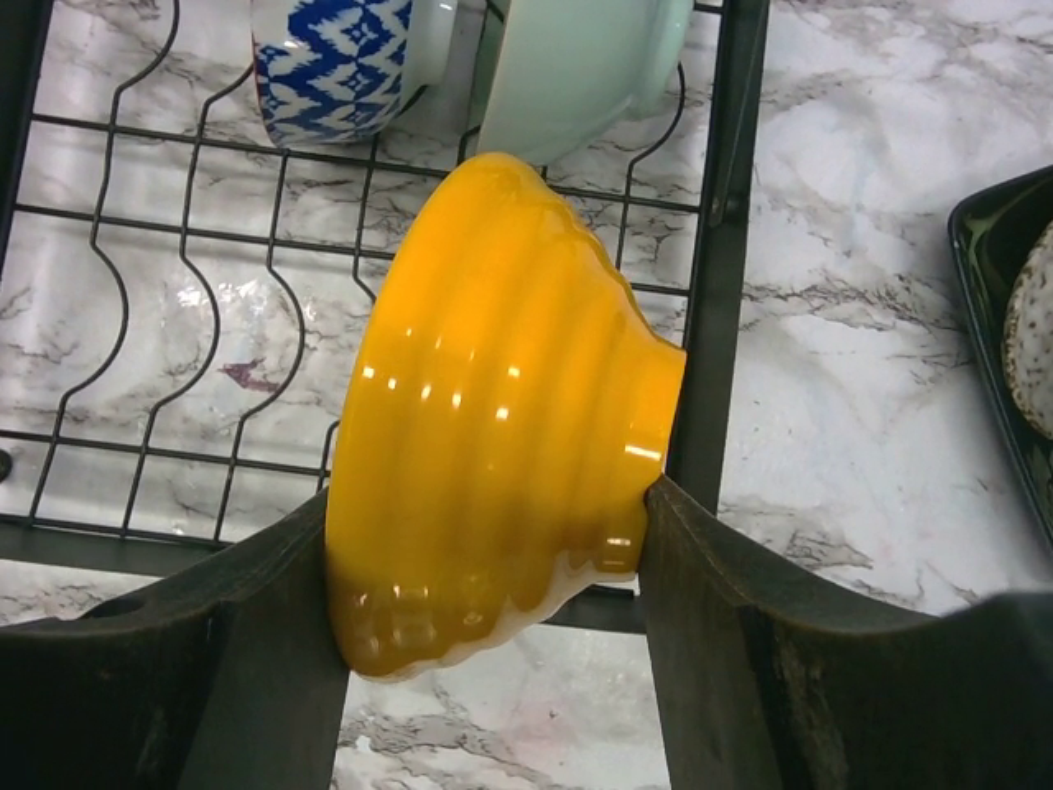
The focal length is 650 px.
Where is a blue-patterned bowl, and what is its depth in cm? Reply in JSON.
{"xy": [341, 65], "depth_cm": 19.7}
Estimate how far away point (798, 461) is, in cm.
29.0
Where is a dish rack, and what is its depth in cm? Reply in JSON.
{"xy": [119, 543], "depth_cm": 25.8}
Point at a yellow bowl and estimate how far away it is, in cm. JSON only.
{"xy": [510, 407], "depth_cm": 10.5}
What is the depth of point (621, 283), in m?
0.131
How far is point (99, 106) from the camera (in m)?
0.281
